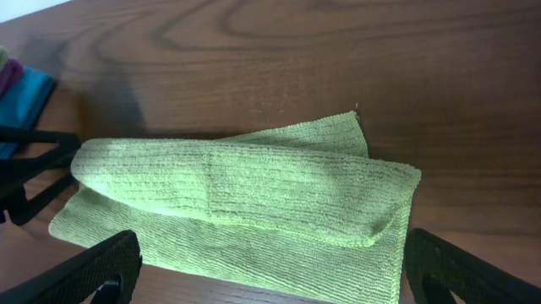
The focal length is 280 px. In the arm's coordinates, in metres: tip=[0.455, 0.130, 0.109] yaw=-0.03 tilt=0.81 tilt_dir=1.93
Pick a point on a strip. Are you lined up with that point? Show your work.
Strip: at (245, 190)
Where the gripper would land if it went straight down: (324, 244)
Gap right in the picture ≈ -0.055 m
Gap up in the picture ≈ 0.038 m
Picture right, in the arm's axes = (cos(yaw), sin(yaw)) = (cos(-0.03), sin(-0.03)) = (1.000, -0.030)
Picture up, in the arm's axes = (-sin(yaw), cos(yaw)) = (0.030, 1.000)
Move = gap right × picture right + gap up × picture up = -0.055 × (1.000, -0.030) + 0.038 × (0.030, 1.000) = (-0.054, 0.040) m
Goal = tip + move = (0.455, 0.130) + (-0.054, 0.040) = (0.401, 0.170) m
Length of the move = √((-0.054)² + 0.040²) = 0.067 m
Lined up (within 0.02 m)? 0.067 ≥ 0.02, so no
